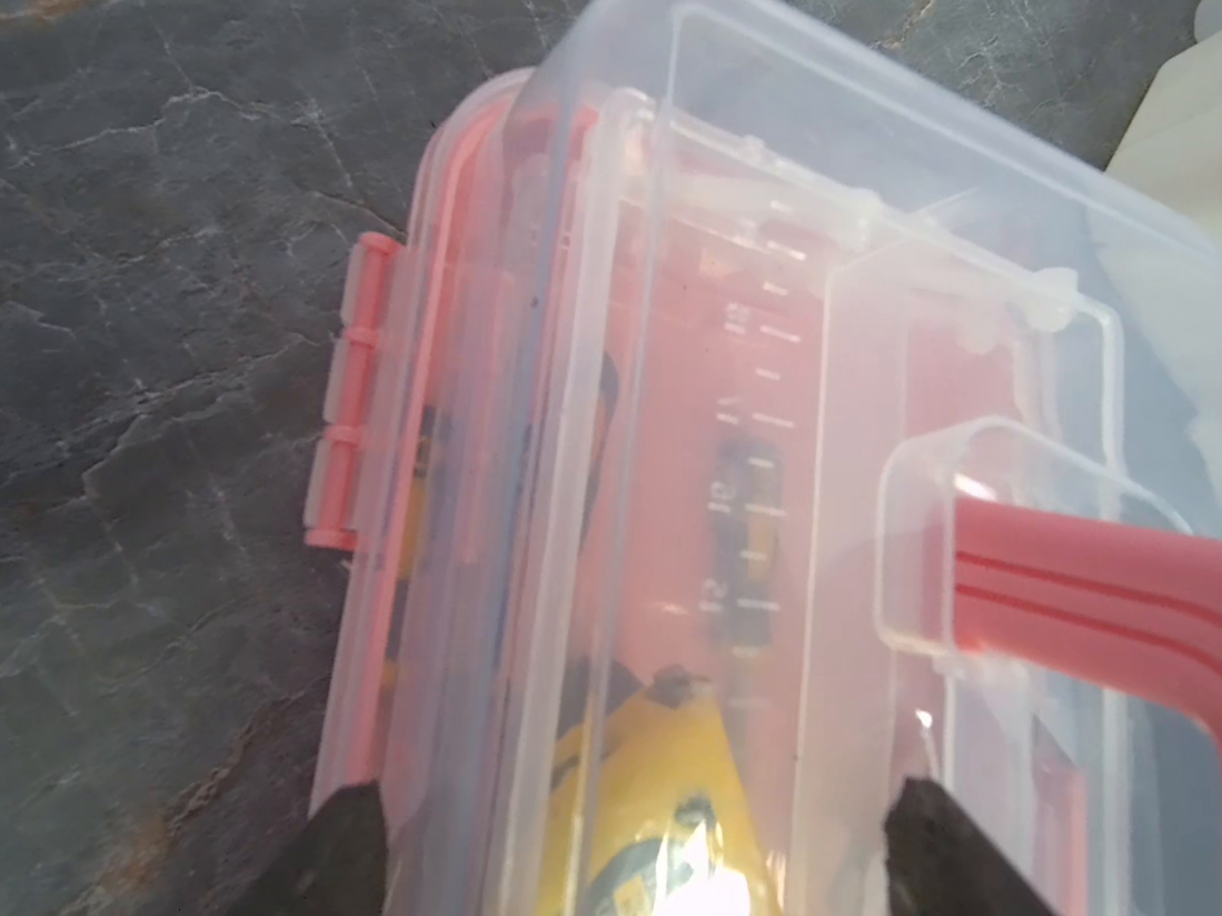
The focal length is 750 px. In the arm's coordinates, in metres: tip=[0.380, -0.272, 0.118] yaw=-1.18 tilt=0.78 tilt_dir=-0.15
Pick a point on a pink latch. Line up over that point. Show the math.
Pink latch: at (333, 487)
Spot straight below the gripper: (427, 691)
Error right in the picture ≈ -0.028 m
Error up in the picture ≈ 0.046 m
Picture right, in the arm's axes = (cos(yaw), sin(yaw)) = (cos(-1.18), sin(-1.18)) = (0.381, -0.925)
Picture up, in the arm's axes = (-sin(yaw), cos(yaw)) = (0.925, 0.381)
Move = error right × picture right + error up × picture up = -0.028 × (0.381, -0.925) + 0.046 × (0.925, 0.381) = (0.032, 0.043) m
New position = tip + move = (0.380, -0.272) + (0.032, 0.043) = (0.412, -0.229) m
Distance to move = √(0.032² + 0.043²) = 0.054 m
Already lined up (within 0.02 m)? 0.054 ≥ 0.02, so no
